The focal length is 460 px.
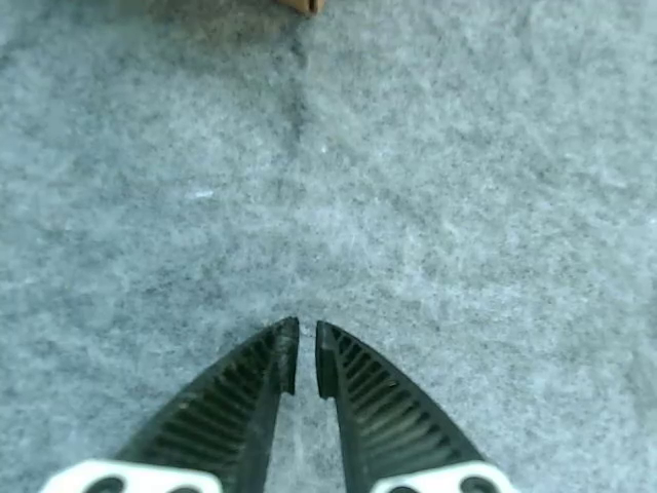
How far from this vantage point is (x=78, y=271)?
0.128 m

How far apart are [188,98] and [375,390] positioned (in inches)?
3.93

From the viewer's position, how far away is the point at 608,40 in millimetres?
154

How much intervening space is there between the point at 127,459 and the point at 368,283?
0.077m

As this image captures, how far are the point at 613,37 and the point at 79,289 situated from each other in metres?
0.184

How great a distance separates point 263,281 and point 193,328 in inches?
0.90

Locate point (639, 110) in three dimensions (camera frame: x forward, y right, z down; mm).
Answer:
(152, 98, -45)

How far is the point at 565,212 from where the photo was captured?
0.474ft

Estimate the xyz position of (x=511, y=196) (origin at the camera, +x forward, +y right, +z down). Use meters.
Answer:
(0.144, 0.053, -0.016)

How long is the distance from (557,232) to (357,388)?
0.085 meters

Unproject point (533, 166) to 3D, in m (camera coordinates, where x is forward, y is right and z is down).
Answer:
(0.145, 0.060, -0.025)

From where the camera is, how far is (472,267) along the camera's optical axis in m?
0.140

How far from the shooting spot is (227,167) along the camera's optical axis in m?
0.136

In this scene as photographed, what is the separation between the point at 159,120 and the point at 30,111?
0.036 meters

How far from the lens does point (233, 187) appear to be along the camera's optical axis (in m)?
0.135

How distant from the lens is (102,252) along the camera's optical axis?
12.9 cm

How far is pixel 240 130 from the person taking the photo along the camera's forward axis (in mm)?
138

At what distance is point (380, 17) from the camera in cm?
14.7
